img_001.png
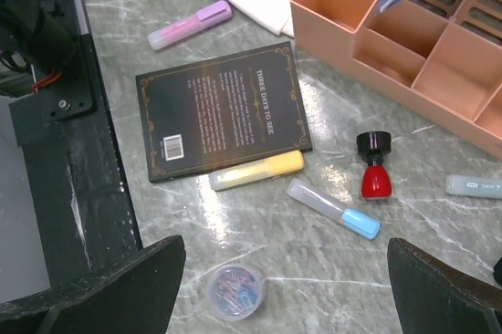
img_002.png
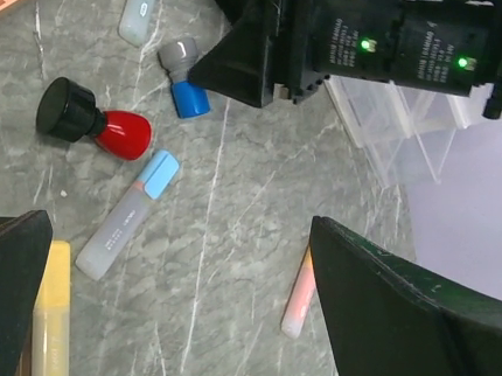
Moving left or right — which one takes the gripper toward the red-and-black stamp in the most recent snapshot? left
